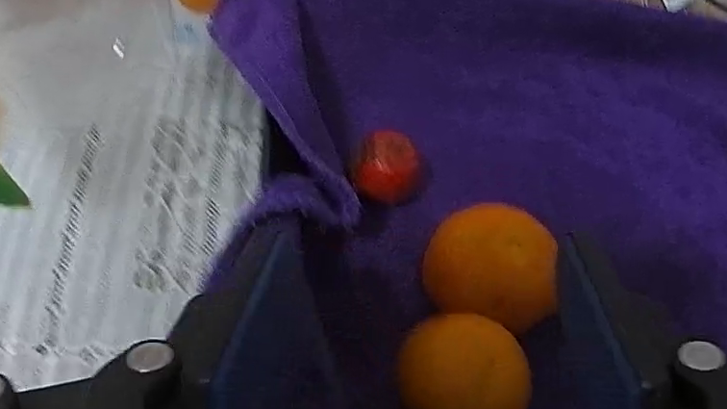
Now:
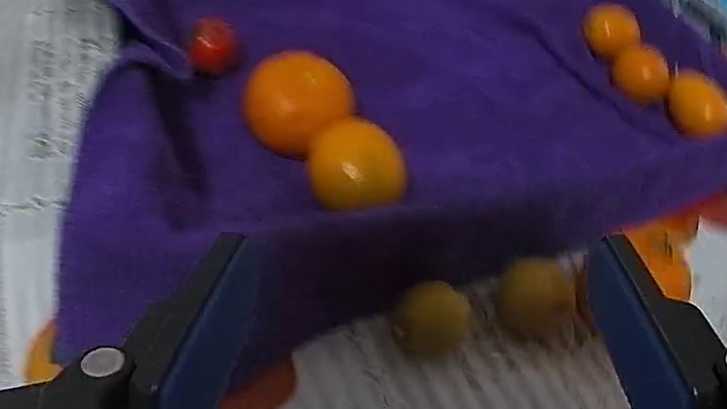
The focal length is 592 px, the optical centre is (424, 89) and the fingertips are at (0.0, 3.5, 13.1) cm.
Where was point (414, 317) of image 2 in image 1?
out of view
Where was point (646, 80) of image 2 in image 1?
out of view
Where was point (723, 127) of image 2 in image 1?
out of view
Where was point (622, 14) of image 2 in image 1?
out of view
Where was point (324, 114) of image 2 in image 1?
[524, 298]
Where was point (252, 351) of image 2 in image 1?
out of view
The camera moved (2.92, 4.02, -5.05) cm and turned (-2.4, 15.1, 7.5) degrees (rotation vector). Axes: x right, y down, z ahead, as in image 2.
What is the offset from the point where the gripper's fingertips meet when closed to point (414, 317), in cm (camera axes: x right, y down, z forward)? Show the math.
Same point in image 1: out of view, so can't triangulate
Depth: about 16.5 cm
Right of the camera: about -0.3 cm
Down from the camera: about 6.7 cm
Offset = (right, down, depth) - fingertips = (-0.3, 6.7, 16.5) - (0.0, 3.5, 13.1) = (-0.3, 3.2, 3.4) cm
Between the fingers? no
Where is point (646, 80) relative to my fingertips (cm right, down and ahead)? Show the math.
Same point in image 1: out of view, so can't triangulate
Depth: about 30.7 cm
Right of the camera: about 12.1 cm
Down from the camera: about -0.5 cm
Offset = (right, down, depth) - fingertips = (12.1, -0.5, 30.7) - (0.0, 3.5, 13.1) = (12.1, -4.0, 17.6) cm
Between the fingers? no
